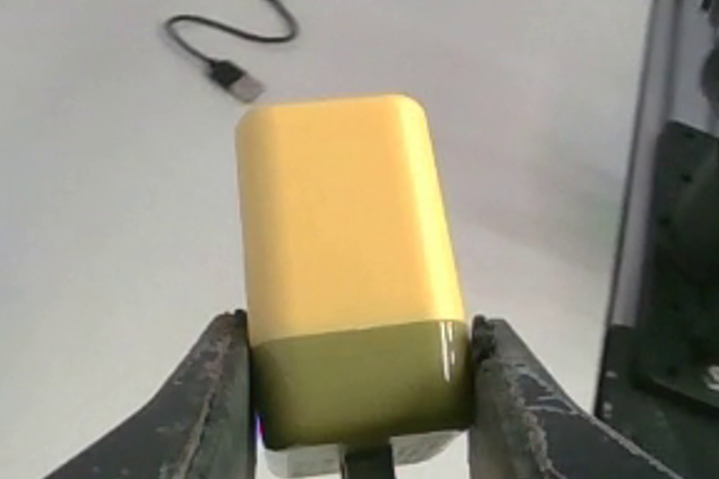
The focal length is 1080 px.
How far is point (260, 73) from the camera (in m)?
0.556
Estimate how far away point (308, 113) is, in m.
0.139
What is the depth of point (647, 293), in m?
0.511
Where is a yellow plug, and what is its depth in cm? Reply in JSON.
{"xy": [353, 263], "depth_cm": 13.0}
